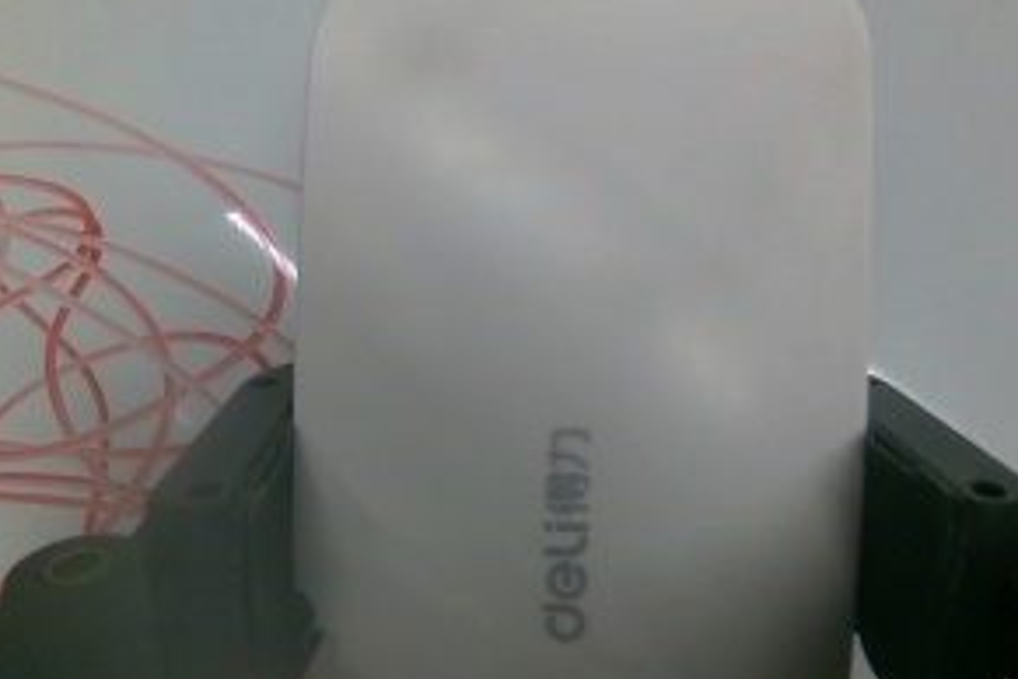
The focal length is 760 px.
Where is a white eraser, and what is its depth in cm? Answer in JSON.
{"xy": [585, 218], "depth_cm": 7.7}
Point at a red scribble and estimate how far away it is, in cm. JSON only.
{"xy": [5, 225], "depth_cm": 12.8}
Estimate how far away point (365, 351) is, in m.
0.080
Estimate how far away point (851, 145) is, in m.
0.078
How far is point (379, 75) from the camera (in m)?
0.079
